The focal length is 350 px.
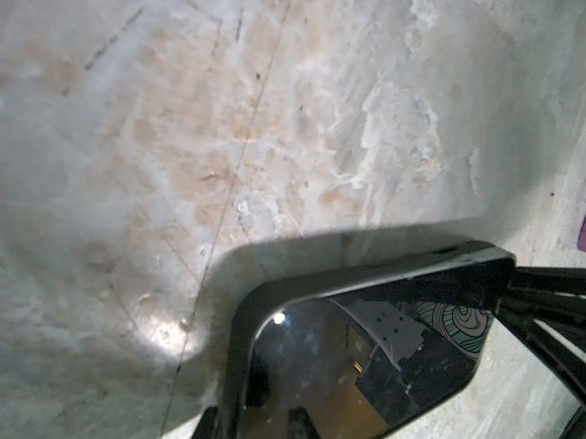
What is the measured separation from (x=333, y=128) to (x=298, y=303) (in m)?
0.049

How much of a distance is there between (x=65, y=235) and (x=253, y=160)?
0.047 meters

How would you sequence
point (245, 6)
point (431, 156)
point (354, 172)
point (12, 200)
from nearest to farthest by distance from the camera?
point (12, 200) < point (245, 6) < point (354, 172) < point (431, 156)

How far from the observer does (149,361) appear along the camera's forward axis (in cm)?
8.4

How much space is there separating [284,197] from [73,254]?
0.055m

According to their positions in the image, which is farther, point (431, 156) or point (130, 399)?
point (431, 156)

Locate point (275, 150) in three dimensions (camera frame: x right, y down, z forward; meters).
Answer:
(-0.005, -0.018, 0.095)

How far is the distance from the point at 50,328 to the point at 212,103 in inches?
2.32

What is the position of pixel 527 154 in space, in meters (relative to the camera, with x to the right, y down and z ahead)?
(0.118, -0.031, 0.193)

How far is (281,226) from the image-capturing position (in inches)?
4.00

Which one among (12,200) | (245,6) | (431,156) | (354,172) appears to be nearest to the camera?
(12,200)

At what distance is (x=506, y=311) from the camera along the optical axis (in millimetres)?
167

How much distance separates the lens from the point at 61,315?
69 millimetres

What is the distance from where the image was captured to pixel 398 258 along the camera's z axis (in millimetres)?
140

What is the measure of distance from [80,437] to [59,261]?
4.2 cm

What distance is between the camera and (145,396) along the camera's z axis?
85 mm

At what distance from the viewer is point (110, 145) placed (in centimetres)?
6.8

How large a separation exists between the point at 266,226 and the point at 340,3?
6.1cm

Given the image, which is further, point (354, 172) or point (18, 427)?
point (354, 172)

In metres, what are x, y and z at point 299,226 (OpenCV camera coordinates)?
(0.001, 0.002, 0.106)

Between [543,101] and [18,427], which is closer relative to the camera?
[18,427]

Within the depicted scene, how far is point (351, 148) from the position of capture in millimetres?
113

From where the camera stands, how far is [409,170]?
134 mm
